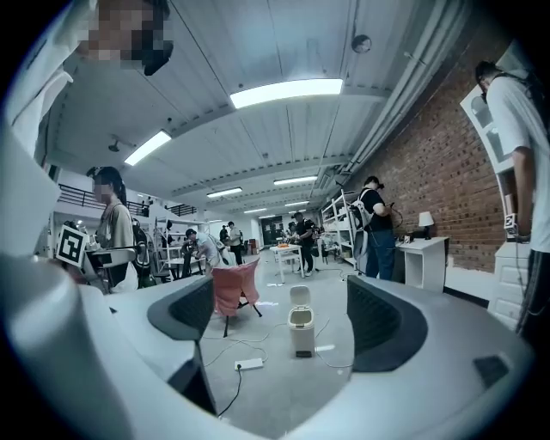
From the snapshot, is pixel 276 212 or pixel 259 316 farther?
pixel 276 212

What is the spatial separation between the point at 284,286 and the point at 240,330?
4.837 ft

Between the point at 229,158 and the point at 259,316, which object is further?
the point at 229,158

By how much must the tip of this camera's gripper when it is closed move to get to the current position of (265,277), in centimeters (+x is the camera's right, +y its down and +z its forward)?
(-33.3, 162.3, 324.6)

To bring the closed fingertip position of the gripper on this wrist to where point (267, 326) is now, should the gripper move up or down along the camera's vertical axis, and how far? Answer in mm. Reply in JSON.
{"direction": "down", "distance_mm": 1308}

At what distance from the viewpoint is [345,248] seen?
146.86 inches

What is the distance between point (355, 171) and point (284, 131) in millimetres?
2386

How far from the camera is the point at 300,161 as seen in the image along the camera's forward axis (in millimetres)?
3226

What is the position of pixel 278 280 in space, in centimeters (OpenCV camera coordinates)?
(-0.9, 158.8, 299.5)

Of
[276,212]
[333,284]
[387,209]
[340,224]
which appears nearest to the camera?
[387,209]

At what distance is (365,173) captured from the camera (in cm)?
283.4

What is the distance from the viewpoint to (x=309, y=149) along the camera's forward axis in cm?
279.6

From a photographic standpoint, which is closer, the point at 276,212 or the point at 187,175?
the point at 187,175

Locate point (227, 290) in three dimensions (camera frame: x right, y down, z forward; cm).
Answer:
(-56.1, 82.4, 125.8)

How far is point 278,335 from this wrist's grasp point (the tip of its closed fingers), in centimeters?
163.8

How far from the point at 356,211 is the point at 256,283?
2.67 meters

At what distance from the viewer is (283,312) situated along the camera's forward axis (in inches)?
63.44

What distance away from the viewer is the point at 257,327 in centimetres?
129.5

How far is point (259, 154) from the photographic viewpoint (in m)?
2.77

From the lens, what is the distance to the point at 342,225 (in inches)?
137.87

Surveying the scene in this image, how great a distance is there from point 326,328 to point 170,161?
4074mm

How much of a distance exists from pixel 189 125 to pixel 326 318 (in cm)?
328.1

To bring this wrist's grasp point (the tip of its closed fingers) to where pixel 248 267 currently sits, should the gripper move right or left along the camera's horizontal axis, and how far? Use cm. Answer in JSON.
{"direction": "left", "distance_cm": 33.0}

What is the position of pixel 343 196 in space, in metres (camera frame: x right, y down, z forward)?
(1.622, -0.494, 3.027)

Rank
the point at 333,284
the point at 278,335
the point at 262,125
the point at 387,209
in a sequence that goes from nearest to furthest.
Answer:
1. the point at 278,335
2. the point at 387,209
3. the point at 262,125
4. the point at 333,284

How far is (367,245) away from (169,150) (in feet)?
12.56

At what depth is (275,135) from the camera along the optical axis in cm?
222.6
